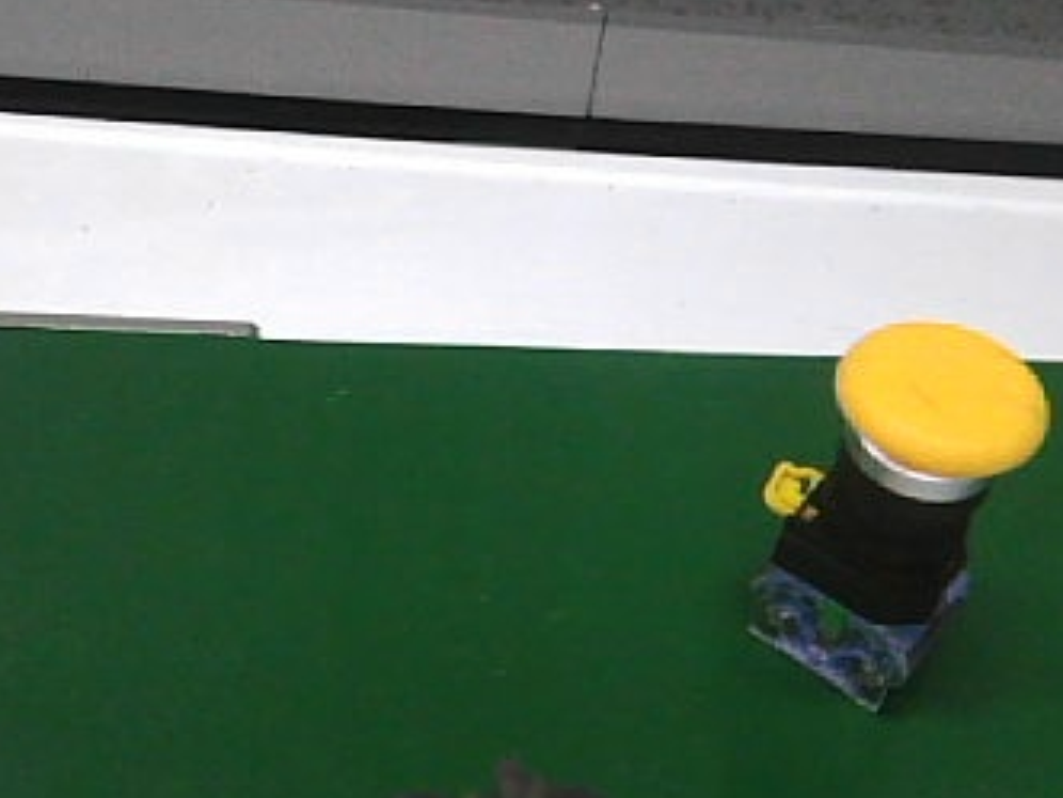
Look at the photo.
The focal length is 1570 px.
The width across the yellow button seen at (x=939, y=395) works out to 36mm.
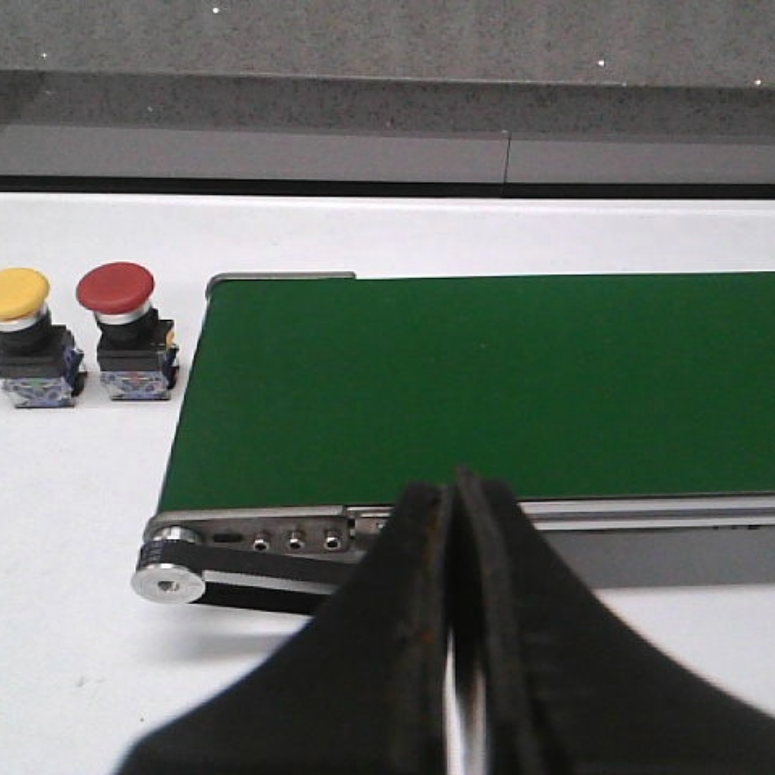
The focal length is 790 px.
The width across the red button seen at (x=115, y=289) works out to 38mm.
